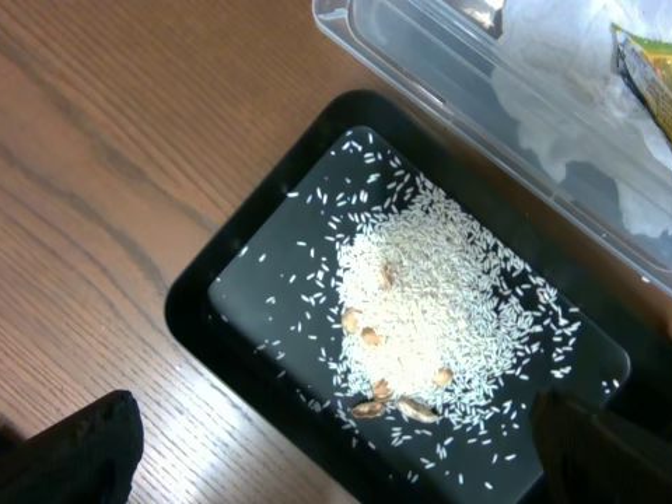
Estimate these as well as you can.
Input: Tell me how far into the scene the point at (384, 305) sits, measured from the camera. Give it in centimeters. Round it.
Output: 30cm
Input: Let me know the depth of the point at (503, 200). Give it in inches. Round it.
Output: 11in
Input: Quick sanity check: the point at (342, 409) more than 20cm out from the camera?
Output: yes
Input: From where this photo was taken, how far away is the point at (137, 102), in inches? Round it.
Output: 12in
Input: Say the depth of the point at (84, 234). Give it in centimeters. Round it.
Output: 31cm
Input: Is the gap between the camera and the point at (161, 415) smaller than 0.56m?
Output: yes
